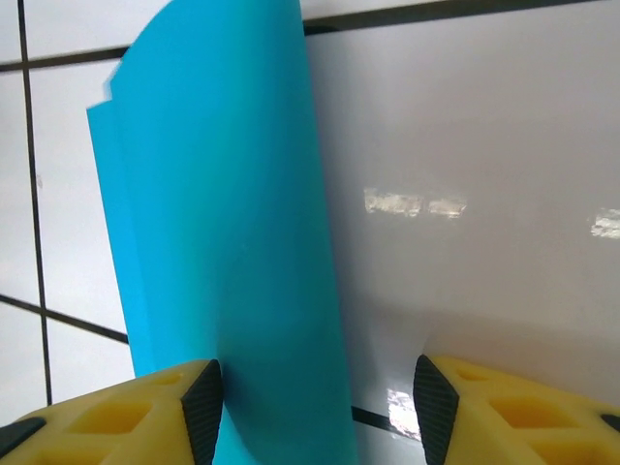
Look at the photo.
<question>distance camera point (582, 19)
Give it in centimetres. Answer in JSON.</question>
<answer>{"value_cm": 7.2}</answer>
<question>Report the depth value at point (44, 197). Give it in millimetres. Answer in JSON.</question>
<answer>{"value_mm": 152}</answer>
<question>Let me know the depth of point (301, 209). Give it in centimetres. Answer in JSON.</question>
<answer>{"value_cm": 8.3}</answer>
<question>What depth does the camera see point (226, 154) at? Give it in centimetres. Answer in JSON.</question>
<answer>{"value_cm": 8.5}</answer>
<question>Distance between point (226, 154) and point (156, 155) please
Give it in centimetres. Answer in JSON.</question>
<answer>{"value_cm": 3.0}</answer>
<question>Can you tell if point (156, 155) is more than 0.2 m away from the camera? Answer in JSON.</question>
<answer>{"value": false}</answer>
